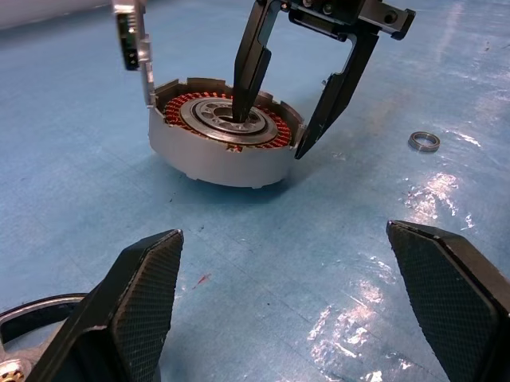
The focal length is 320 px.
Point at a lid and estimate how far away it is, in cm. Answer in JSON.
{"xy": [128, 11], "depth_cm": 12.9}
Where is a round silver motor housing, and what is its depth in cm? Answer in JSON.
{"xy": [208, 159], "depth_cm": 17.8}
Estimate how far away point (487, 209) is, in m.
0.21
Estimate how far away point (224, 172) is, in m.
0.18
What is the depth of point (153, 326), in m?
0.08
